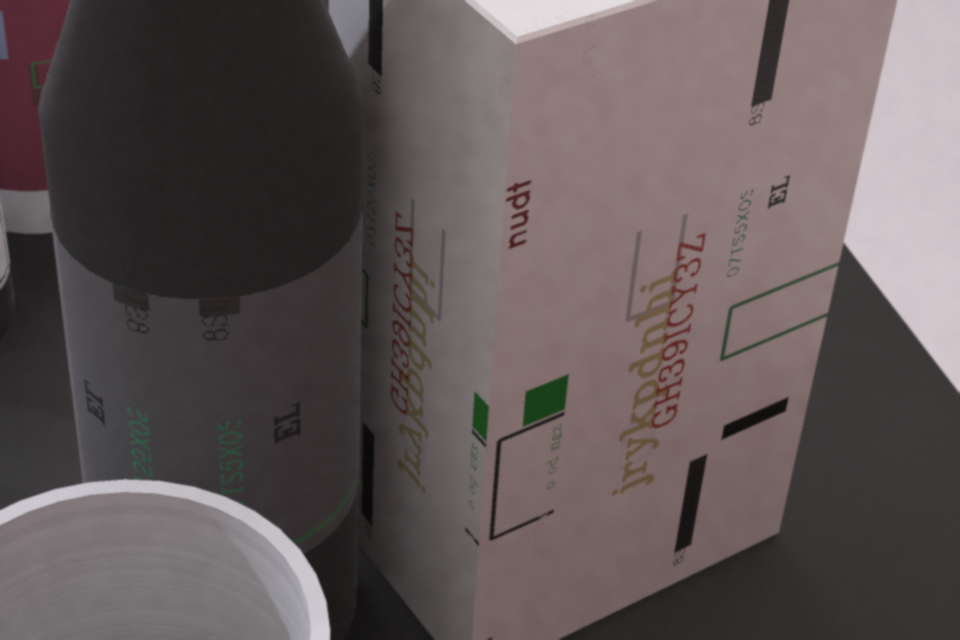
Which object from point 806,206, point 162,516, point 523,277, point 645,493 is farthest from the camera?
point 645,493

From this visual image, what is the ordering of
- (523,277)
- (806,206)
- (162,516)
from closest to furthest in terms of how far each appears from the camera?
(162,516) → (523,277) → (806,206)

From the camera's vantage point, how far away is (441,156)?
0.35m

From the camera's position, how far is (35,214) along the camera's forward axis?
0.54 m

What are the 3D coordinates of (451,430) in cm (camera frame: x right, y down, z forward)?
(-0.6, 2.3, 38.8)

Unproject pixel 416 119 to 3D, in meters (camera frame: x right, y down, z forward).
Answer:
(-0.012, -0.038, 0.356)

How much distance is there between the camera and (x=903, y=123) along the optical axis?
229.6 cm

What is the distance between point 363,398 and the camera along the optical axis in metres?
0.42

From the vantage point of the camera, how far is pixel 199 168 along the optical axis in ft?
1.07

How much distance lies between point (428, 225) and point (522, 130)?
44mm

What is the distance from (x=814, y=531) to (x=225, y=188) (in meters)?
0.20

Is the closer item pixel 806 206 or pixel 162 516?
pixel 162 516

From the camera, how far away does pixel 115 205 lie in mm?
334

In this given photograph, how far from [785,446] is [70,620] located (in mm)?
178

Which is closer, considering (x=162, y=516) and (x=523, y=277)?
(x=162, y=516)

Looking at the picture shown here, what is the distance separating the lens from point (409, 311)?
38.6cm

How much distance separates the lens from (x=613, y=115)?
340mm

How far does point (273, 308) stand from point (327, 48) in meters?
0.05

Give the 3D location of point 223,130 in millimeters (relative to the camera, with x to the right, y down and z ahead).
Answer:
(-44, -33, 326)

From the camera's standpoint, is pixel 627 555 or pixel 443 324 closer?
pixel 443 324

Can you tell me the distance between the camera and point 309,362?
14.39 inches

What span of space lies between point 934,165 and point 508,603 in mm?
1908

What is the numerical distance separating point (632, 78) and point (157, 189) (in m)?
0.09
